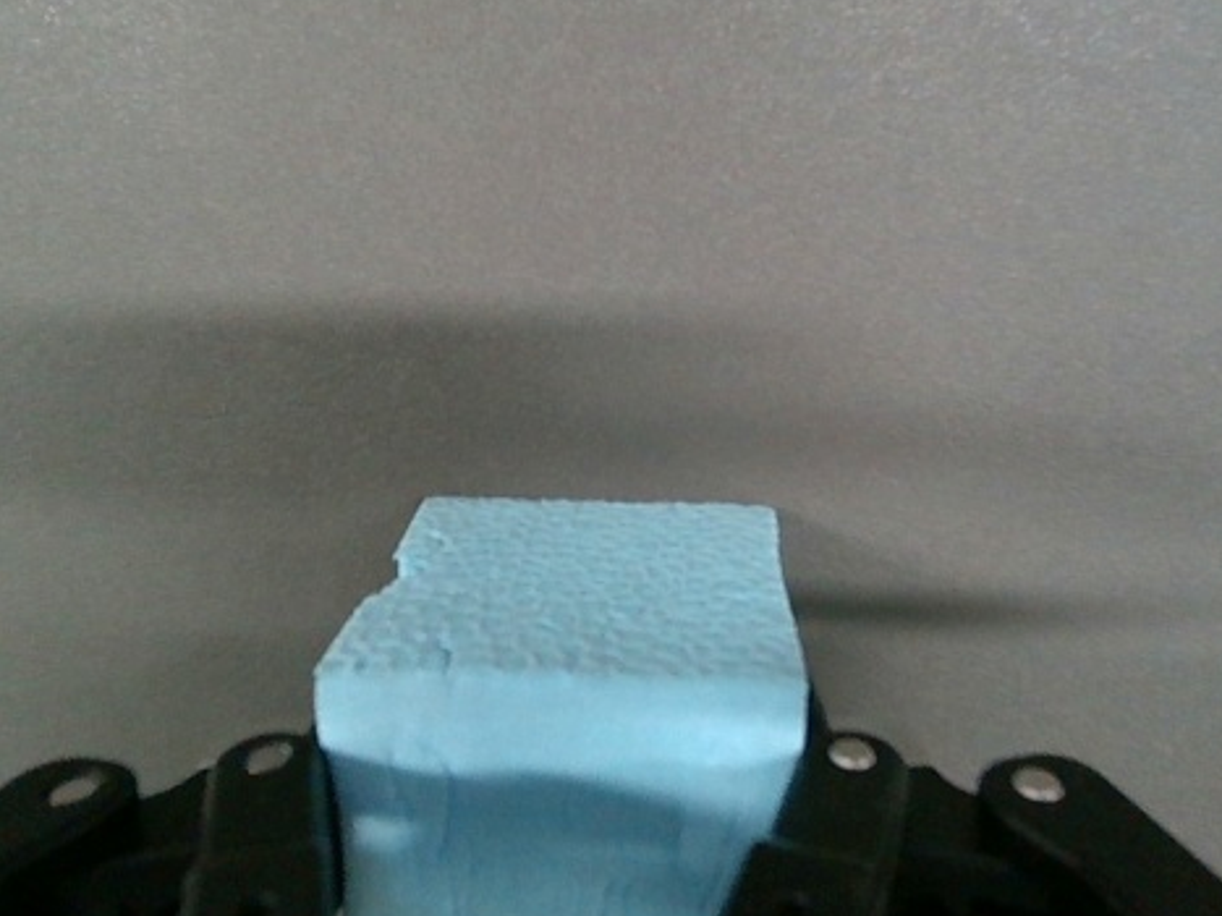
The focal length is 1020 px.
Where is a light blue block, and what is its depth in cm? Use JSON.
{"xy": [563, 710], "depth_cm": 11.2}
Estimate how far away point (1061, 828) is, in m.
0.100
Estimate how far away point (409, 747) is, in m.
0.111
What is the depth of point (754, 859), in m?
0.090
